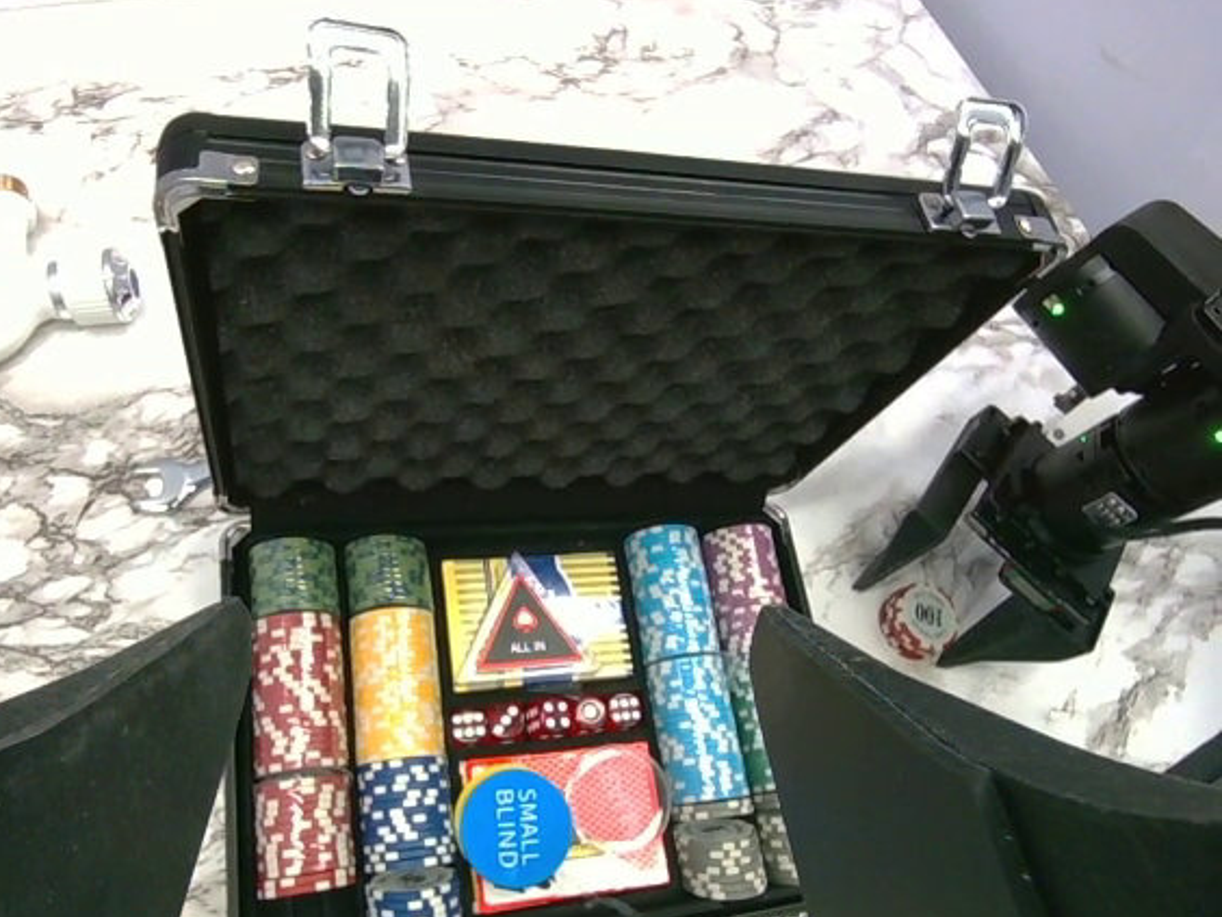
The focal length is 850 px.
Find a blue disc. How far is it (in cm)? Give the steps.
Location: (516, 816)
Edges: (516, 768), (516, 887)
Apparent size = 887 - 768 = 119 px
Real size ≈ 5.0 cm
Depth = focal length · real size / apparent size = 850 · 5.0 / 119 = 35.7 cm
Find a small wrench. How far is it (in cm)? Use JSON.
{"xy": [170, 480], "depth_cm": 42.8}
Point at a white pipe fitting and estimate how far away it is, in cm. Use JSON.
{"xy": [83, 289], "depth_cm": 42.3}
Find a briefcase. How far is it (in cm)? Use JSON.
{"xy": [492, 354], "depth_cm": 32.2}
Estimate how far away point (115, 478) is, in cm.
42.4
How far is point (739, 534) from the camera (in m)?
0.447
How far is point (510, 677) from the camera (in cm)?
39.7
